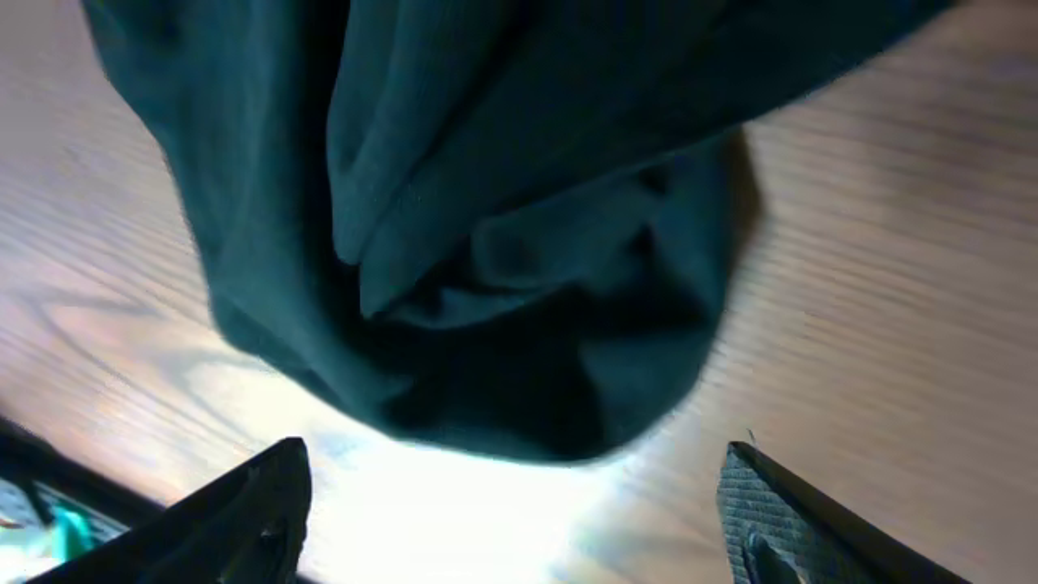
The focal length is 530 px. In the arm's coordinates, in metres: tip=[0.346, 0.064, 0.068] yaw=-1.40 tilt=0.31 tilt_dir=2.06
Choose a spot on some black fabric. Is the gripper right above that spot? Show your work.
Black fabric: at (448, 171)
Going straight down, the gripper lands at: (572, 328)
Offset right in the image ≈ -0.020 m
Offset up in the image ≈ 0.048 m
Image right, in the arm's axes = (cos(yaw), sin(yaw)) = (cos(-1.40), sin(-1.40)) = (0.170, -0.985)
Image up, in the arm's axes = (-sin(yaw), cos(yaw)) = (0.985, 0.170)
Move = offset right × image right + offset up × image up = -0.020 × (0.170, -0.985) + 0.048 × (0.985, 0.170) = (0.044, 0.028) m
Goal = tip + move = (0.346, 0.064) + (0.044, 0.028) = (0.390, 0.092) m
Length of the move = √(0.044² + 0.028²) = 0.052 m
Lined up (within 0.02 m)? 0.052 ≥ 0.02, so no
